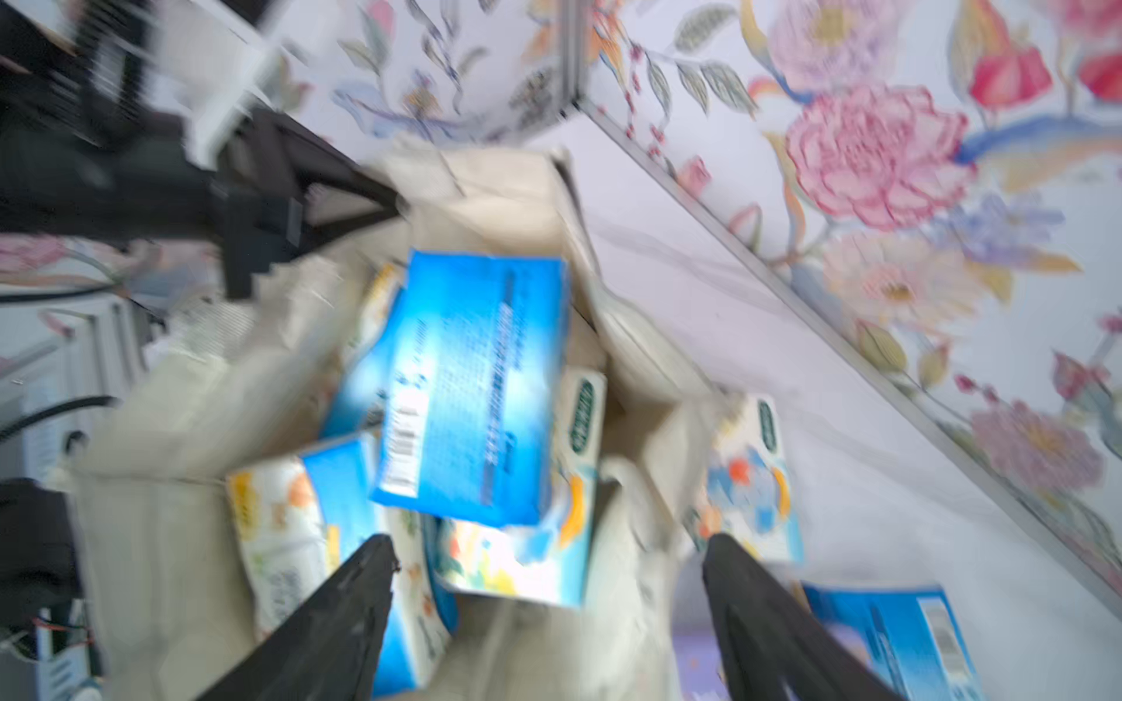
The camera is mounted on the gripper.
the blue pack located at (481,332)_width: 9.0 cm
